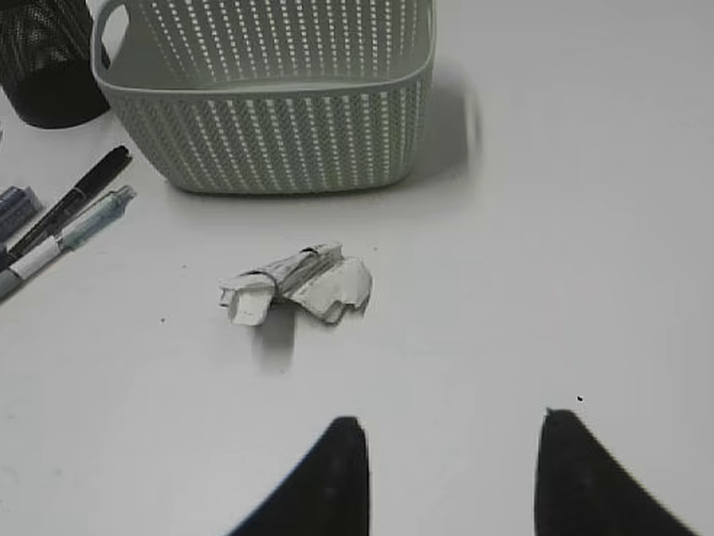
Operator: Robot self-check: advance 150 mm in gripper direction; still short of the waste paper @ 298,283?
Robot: yes
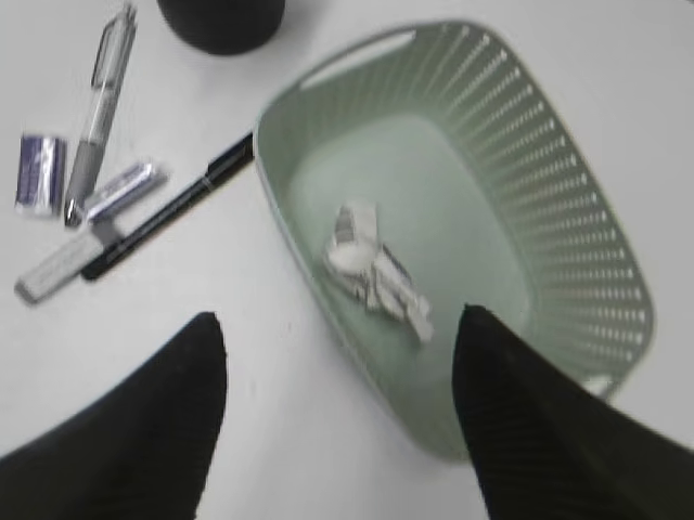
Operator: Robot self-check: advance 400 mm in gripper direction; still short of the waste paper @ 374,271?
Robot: no
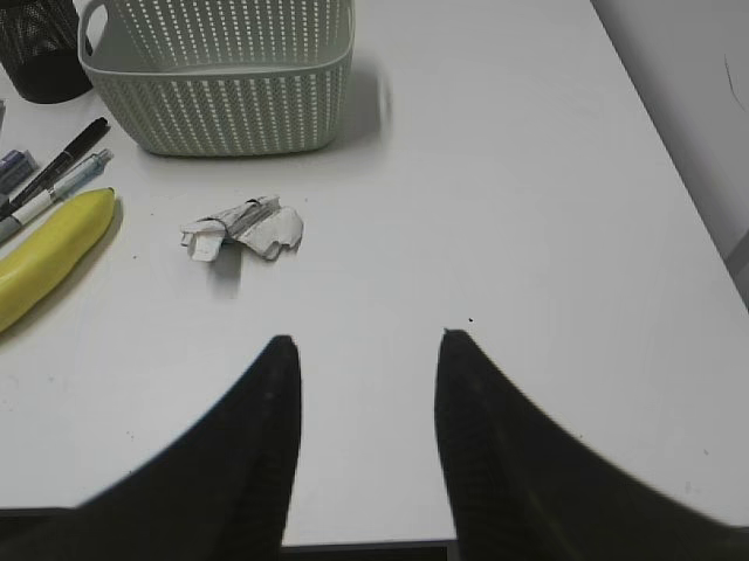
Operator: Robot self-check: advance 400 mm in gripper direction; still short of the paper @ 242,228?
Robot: no
